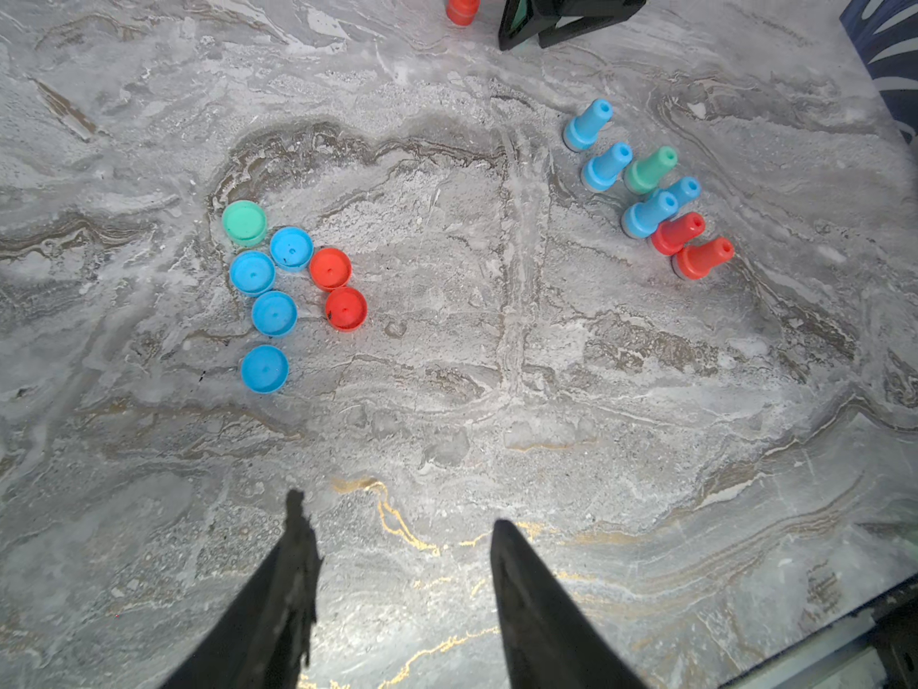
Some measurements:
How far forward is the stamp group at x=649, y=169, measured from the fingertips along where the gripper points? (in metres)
0.262 metres
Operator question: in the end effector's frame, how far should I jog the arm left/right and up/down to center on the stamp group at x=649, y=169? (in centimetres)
right: 19.5 centimetres, up: 5.2 centimetres
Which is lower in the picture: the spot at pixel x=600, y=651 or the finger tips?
the spot at pixel x=600, y=651
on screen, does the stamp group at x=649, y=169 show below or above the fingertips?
above
